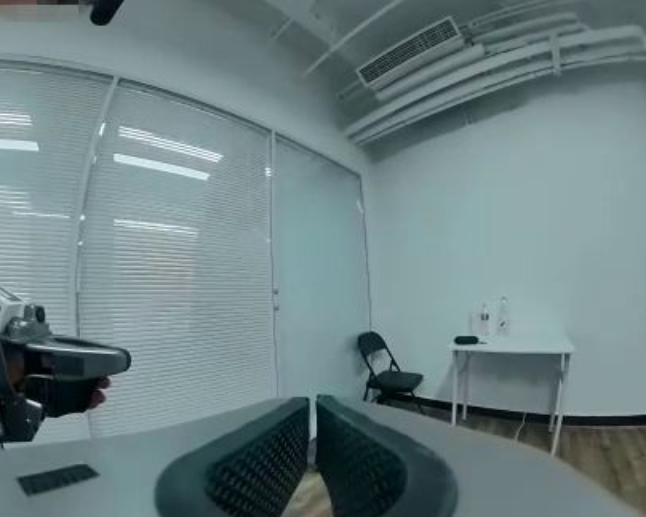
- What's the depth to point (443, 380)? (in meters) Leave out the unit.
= 1.986
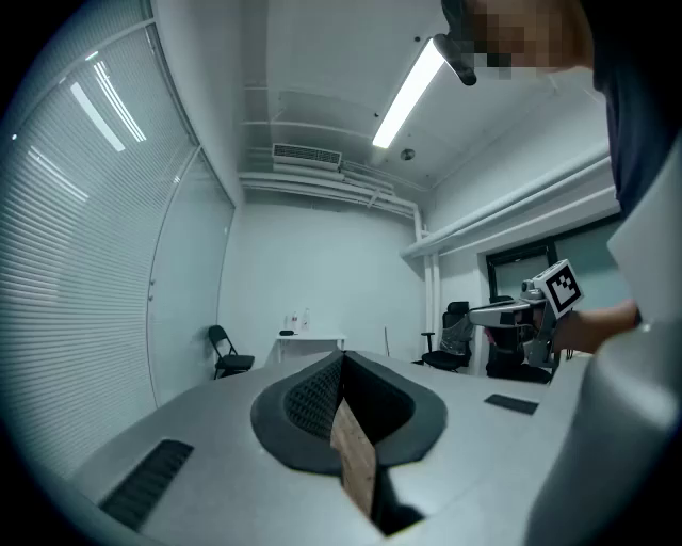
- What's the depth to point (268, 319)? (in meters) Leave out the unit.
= 2.108
